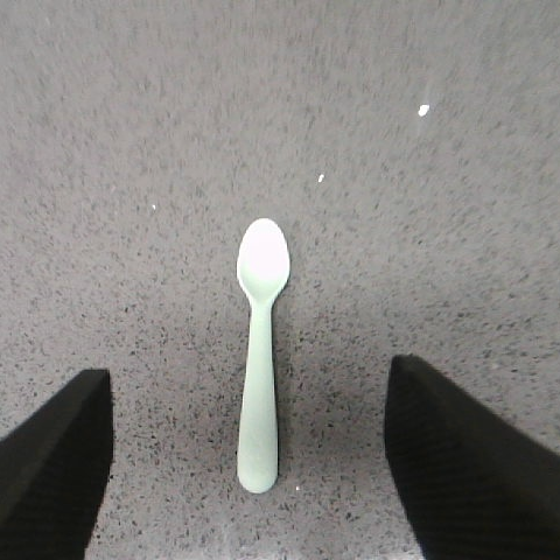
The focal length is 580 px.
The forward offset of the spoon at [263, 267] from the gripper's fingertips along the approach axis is twenty-three centimetres.
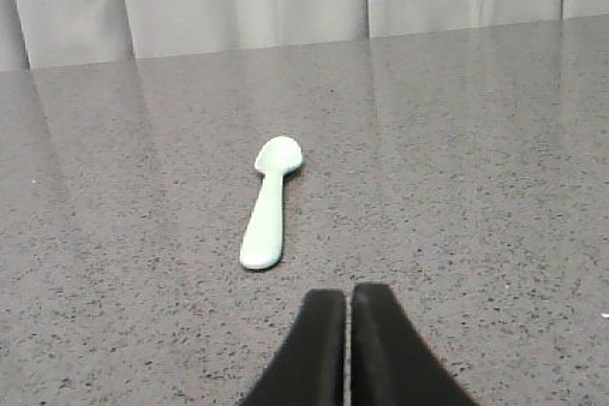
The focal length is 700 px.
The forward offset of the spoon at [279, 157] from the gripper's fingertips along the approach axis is thirty-four centimetres.
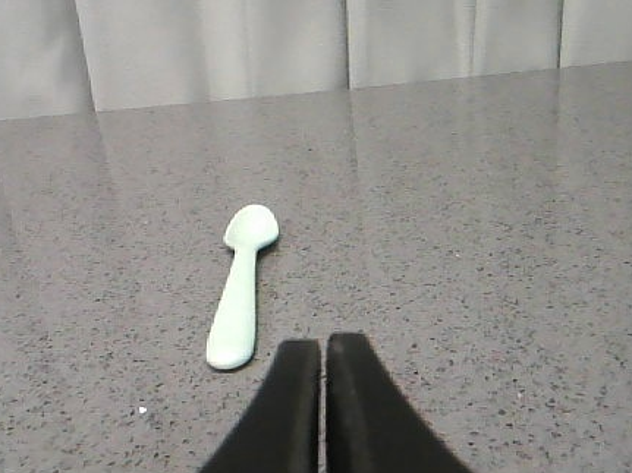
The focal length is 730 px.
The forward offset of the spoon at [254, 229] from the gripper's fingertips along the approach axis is thirty centimetres.
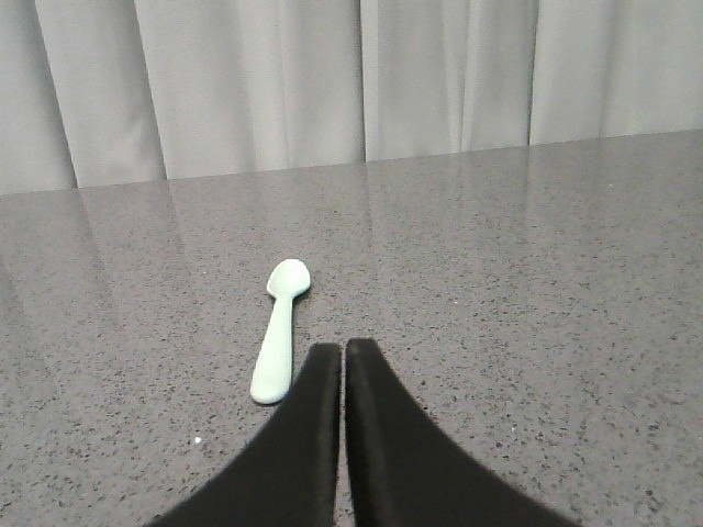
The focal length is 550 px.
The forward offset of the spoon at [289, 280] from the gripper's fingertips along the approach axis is twenty-seven centimetres.
